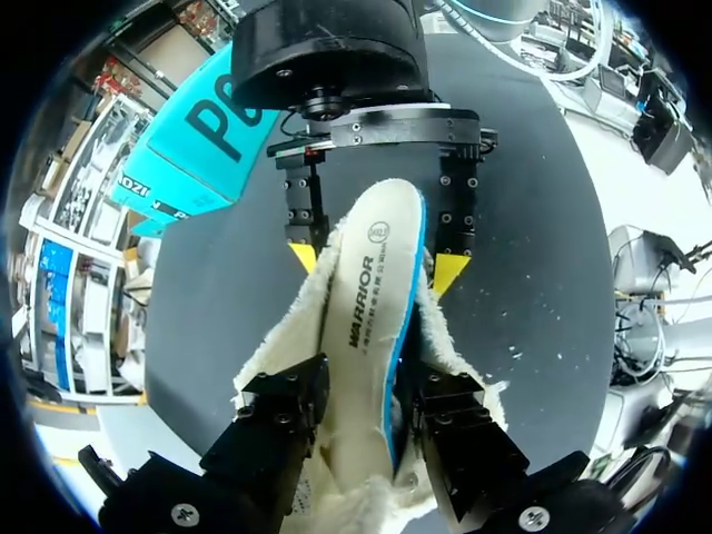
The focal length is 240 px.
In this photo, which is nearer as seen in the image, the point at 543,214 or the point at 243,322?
the point at 543,214

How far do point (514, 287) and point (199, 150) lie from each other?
0.337 m

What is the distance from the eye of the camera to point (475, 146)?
0.091 m

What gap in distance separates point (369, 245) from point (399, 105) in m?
0.076

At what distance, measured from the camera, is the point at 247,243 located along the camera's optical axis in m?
0.234

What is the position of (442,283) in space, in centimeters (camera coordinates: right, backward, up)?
(4.6, -13.1, -0.6)

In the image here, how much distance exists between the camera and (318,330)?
0.127m

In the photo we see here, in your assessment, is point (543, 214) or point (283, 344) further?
point (543, 214)

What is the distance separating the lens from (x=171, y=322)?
0.258 m

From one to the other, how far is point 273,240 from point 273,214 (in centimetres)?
3.2

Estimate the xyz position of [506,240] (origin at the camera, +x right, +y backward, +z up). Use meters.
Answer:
(0.110, -0.155, 0.025)

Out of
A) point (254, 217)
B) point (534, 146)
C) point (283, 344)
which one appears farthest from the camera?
point (254, 217)

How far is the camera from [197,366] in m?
0.222

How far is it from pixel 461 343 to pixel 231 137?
0.338 metres

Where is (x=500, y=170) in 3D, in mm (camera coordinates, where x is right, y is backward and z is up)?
(122, -168, 91)

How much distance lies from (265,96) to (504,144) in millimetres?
214

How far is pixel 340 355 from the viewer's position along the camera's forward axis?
119 mm

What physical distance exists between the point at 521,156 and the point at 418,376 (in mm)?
213

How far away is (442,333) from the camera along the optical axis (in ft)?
0.351

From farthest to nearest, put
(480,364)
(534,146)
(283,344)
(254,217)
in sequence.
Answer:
(254,217) > (534,146) > (480,364) > (283,344)

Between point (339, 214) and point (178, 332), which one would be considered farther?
point (178, 332)

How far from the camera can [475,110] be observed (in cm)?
19.0

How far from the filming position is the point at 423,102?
0.289ft
